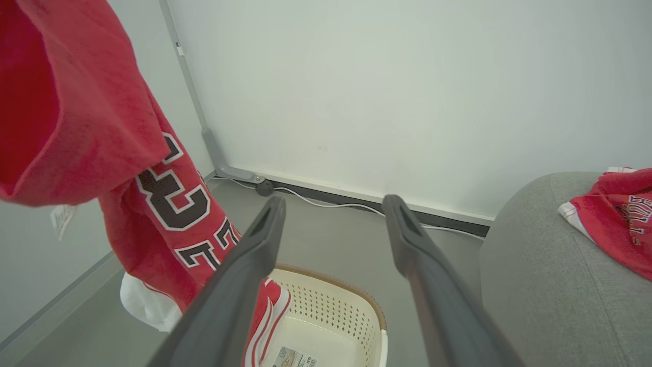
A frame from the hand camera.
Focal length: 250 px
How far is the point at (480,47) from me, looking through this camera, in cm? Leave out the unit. 44.9
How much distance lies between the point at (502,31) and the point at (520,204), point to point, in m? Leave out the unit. 0.299
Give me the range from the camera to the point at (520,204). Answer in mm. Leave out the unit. 393
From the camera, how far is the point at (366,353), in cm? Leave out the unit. 41.8
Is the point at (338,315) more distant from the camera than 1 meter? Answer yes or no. No.
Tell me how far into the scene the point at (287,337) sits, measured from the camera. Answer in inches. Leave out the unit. 19.0
